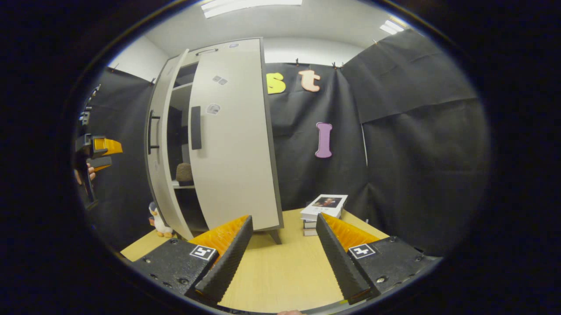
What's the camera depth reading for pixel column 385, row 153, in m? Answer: About 0.800m.
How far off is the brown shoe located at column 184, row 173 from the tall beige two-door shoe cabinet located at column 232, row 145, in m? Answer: About 0.196m.
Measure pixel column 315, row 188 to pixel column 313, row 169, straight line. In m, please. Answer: About 0.170m.
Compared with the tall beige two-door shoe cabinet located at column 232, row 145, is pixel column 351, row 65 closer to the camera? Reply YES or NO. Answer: NO.
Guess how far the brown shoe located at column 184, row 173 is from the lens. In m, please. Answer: About 0.375m.
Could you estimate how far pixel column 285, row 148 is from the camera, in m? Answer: About 0.992m.
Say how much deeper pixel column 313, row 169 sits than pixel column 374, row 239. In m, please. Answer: About 0.927m.
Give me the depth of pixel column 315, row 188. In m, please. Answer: About 1.017m.
